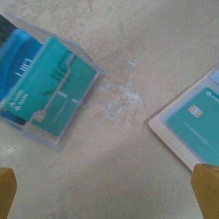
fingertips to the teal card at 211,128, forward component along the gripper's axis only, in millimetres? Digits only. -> 64
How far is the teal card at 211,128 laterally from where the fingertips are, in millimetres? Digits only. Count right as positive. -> +98
